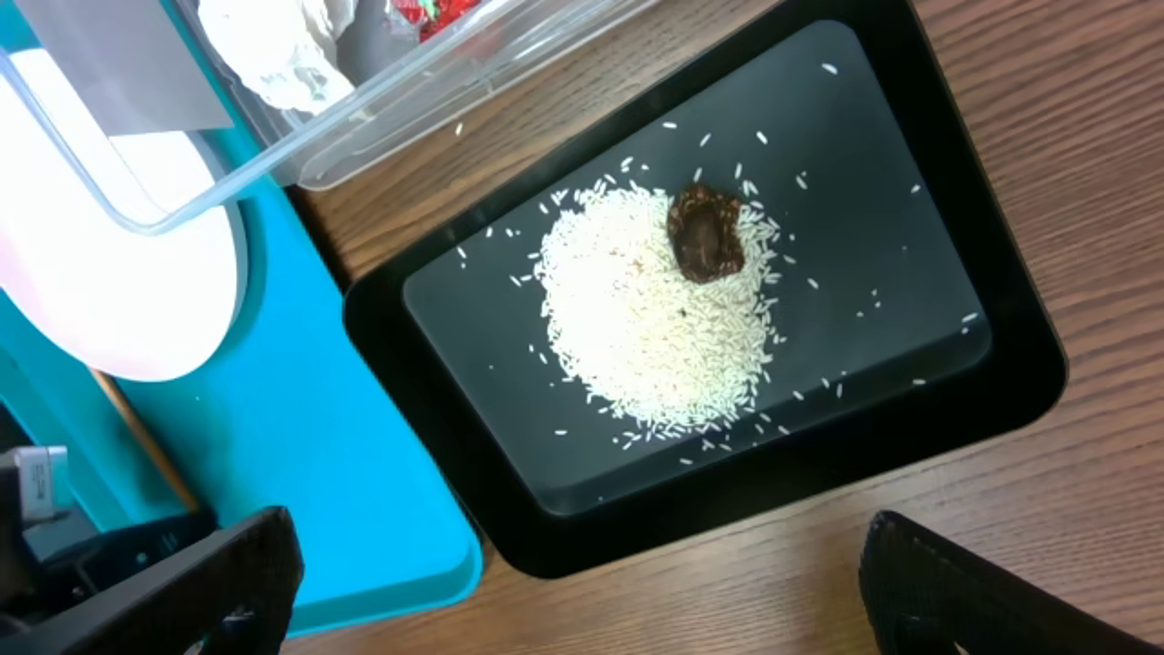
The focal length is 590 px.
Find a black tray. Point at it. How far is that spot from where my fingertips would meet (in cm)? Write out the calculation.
Where the fingertips would meet: at (575, 542), depth ≈ 9.5 cm
Black tray: at (575, 501), depth ≈ 34.2 cm
Forward = object depth - fingertip depth = 34.2 - 9.5 = 24.7 cm
Right of the fingertips ≈ 0.0 cm
Down from the fingertips ≈ 6.7 cm
Distance = √(forward² + right² + down²) = √(24.7² + 0.0² + 6.7²) = 25.6 cm
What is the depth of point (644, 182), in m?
0.269
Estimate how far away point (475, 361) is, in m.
0.324
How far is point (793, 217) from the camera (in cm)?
25.9
